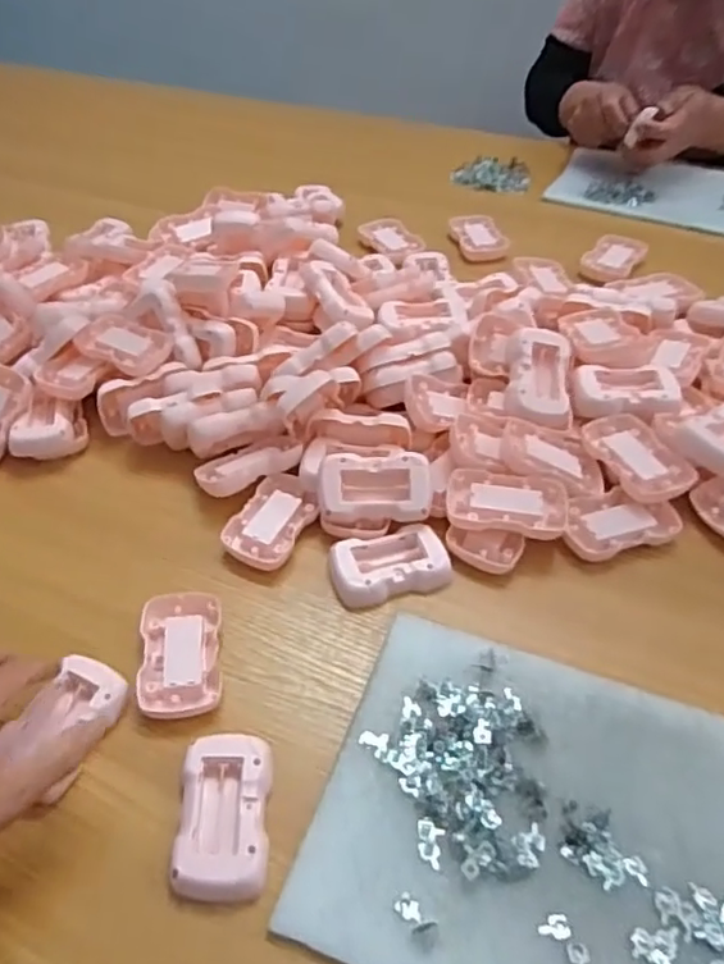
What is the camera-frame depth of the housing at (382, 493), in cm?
57.0
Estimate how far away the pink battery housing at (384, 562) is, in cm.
55.1
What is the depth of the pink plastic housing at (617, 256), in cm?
85.3
